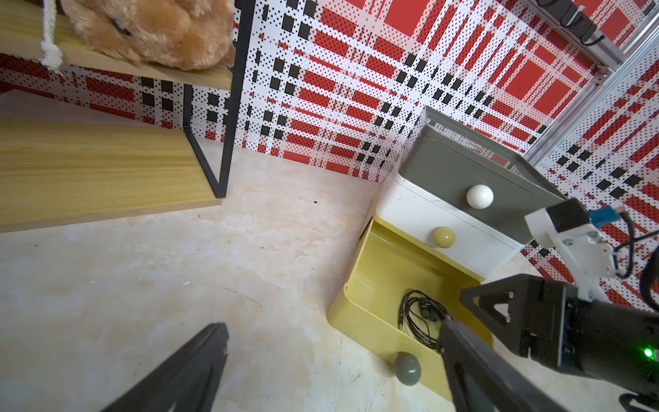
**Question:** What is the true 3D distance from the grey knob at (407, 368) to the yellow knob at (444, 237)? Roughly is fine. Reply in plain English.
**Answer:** The distance is about 16 cm.

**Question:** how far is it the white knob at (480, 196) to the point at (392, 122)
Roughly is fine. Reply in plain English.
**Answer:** The distance is about 35 cm.

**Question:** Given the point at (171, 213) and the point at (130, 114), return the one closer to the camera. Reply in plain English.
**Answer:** The nearer one is the point at (171, 213).

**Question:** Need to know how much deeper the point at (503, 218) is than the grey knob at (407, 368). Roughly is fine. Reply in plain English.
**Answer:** My estimate is 6 cm.

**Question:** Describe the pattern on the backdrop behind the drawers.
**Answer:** The backdrop has a red, white and black plaid pattern.

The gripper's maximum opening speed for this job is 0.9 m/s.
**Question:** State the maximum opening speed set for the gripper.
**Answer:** The maximum opening speed is set to 0.9 m/s.

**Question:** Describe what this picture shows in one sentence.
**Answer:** A robot arm and gripper are near a small set of drawers on a pale surface, with a black cable in the open bottom drawer, a wooden shelf holding something furry, and a plaid backdrop.

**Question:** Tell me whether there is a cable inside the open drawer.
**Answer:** Yes, a coiled black cable is lying in the open drawer.

